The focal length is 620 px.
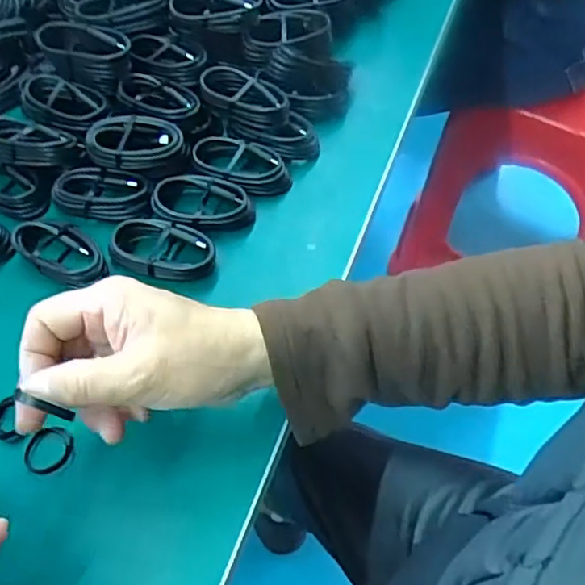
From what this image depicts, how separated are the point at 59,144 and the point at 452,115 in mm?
641

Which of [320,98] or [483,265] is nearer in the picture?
[483,265]

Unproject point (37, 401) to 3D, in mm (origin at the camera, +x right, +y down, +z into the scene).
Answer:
(-115, 49, 278)

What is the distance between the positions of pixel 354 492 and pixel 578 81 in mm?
611

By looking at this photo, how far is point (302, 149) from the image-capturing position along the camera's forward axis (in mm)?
468

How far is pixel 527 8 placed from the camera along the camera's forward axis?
746mm

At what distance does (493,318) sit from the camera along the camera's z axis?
0.326 metres

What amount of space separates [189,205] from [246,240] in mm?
52

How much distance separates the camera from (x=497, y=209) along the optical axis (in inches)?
53.05

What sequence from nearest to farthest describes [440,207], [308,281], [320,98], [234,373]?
1. [234,373]
2. [308,281]
3. [320,98]
4. [440,207]

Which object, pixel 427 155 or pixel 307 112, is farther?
pixel 427 155

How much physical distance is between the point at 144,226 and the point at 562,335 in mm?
267

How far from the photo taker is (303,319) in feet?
1.027

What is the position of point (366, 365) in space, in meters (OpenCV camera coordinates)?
(0.037, 0.037, 0.319)

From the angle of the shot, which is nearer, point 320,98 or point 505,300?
point 505,300

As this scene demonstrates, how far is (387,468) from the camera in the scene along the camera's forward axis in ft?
1.835

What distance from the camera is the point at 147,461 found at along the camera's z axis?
1.192ft

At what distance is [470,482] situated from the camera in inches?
20.45

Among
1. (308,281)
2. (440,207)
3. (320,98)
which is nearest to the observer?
(308,281)

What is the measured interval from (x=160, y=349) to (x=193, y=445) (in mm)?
107

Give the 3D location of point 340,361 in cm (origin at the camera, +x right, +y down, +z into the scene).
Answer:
(2.4, 3.5, 31.7)

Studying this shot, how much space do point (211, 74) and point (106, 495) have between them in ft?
1.011

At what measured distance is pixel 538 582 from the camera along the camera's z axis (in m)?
0.171
